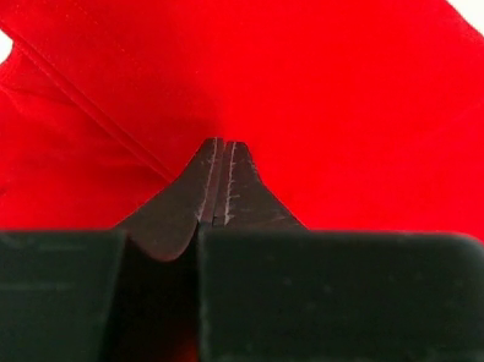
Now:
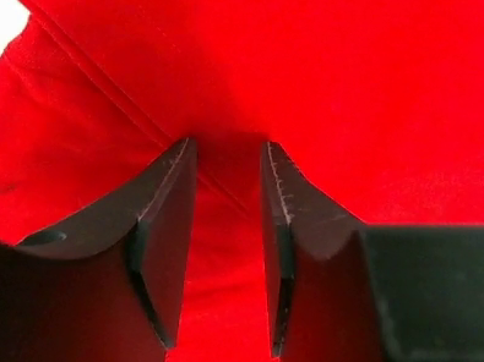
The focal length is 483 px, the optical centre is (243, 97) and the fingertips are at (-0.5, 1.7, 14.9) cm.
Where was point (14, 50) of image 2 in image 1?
[1, 73]
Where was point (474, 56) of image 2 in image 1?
[398, 62]
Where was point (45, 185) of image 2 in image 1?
[33, 189]
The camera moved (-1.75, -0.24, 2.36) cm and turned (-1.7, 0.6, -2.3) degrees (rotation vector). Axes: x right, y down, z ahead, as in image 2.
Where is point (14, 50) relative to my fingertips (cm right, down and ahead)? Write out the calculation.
In image 1: (1, 73)
Lens distortion: small
With the camera's turn undone = (1, 73) rotated by (1.7, -0.6, 2.3) degrees = (-4, 49)
Shift in x = -4 − 14 = -18 px
Pixels from centre = -4 − 243 = -247 px
Depth = (focal length × move right − pixels from centre × move ahead) / shift = (483 × (-1.75) − (-247) × 2.36) / (-18) = (-845.25 − (-582.92)) / (-18) = -262.33 / (-18) = 14.6 cm
Right of the camera = (x − centre x) × depth / focal length = (14 − 243) × 14.6 / 483 = -6.9 cm
Down from the camera = (y − centre y) × depth / focal length = (50 − 97) × 14.6 / 483 = -1.4 cm
From the fingertips = (right, down, depth) − fingertips = (-6.9, -1.4, 14.6) − (-0.5, 1.7, 14.9) = (-6.4, -3.1, -0.3) cm
Would closing now pinch that exact spot? no
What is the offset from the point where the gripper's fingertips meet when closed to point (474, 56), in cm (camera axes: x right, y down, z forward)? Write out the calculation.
In image 1: (398, 62)
Lens distortion: small
With the camera's turn undone = (398, 62) rotated by (1.7, -0.6, 2.3) degrees = (394, 54)
Shift in x = 394 − 474 = -80 px
Pixels from centre = 394 − 243 = 151 px
Depth = (focal length × move right − pixels from centre × move ahead) / shift = (483 × (-1.75) − 151 × 2.36) / (-80) = (-845.25 − 356.36) / (-80) = -1201.61 / (-80) = 15.0 cm
Right of the camera = (x − centre x) × depth / focal length = (474 − 243) × 15.0 / 483 = 7.2 cm
Down from the camera = (y − centre y) × depth / focal length = (56 − 97) × 15.0 / 483 = -1.3 cm
From the fingertips = (right, down, depth) − fingertips = (7.2, -1.3, 15.0) − (-0.5, 1.7, 14.9) = (7.7, -3.0, 0.1) cm
Would closing now pinch that exact spot? no
